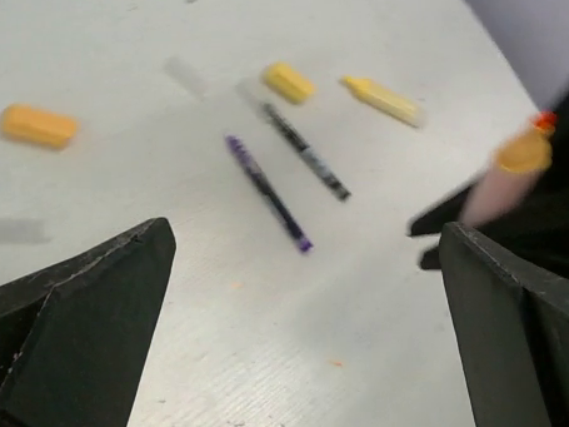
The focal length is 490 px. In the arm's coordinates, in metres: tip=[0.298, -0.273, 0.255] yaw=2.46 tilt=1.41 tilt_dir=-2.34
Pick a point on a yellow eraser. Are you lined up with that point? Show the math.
Yellow eraser: pixel (29, 124)
Going straight down, the gripper lands at: (143, 345)
Error right in the image ≈ -0.103 m
Error up in the image ≈ 0.130 m
Image right, in the arm's axes = (cos(yaw), sin(yaw)) = (cos(2.46), sin(2.46)) = (-0.777, 0.630)
Image up, in the arm's axes = (-sin(yaw), cos(yaw)) = (-0.630, -0.777)
Move = error right × image right + error up × image up = -0.103 × (-0.777, 0.630) + 0.130 × (-0.630, -0.777) = (-0.002, -0.166) m
New position = tip + move = (0.298, -0.273) + (-0.002, -0.166) = (0.296, -0.439) m
Distance to move = √((-0.002)² + (-0.166)²) = 0.166 m
Lined up (within 0.02 m)? 0.166 ≥ 0.02, so no
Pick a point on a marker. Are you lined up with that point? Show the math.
Marker: pixel (246, 162)
Going straight down, the gripper lands at: (143, 345)
Error right in the image ≈ 0.056 m
Error up in the image ≈ 0.151 m
Image right, in the arm's axes = (cos(yaw), sin(yaw)) = (cos(2.46), sin(2.46)) = (-0.777, 0.630)
Image up, in the arm's axes = (-sin(yaw), cos(yaw)) = (-0.630, -0.777)
Move = error right × image right + error up × image up = 0.056 × (-0.777, 0.630) + 0.151 × (-0.630, -0.777) = (-0.139, -0.082) m
New position = tip + move = (0.298, -0.273) + (-0.139, -0.082) = (0.159, -0.355) m
Distance to move = √((-0.139)² + (-0.082)²) = 0.161 m
Lined up (within 0.02 m)? 0.161 ≥ 0.02, so no
